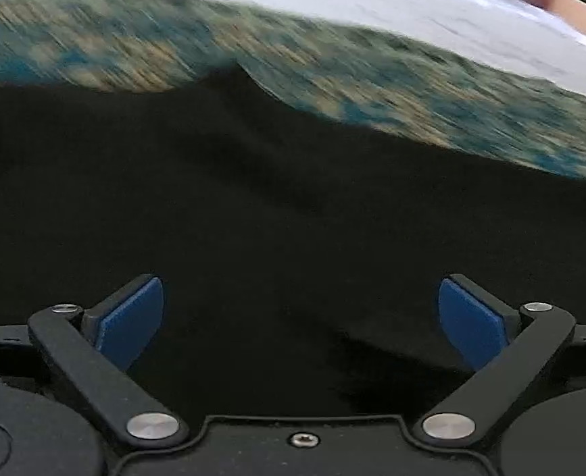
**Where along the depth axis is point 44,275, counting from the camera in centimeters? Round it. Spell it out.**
eighteen centimetres

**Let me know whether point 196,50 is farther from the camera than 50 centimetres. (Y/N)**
N

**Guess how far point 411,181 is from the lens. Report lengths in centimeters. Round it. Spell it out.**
twenty-seven centimetres

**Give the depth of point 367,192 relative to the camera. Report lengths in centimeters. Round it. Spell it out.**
twenty-five centimetres

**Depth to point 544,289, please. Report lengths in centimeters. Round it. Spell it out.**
twenty-three centimetres

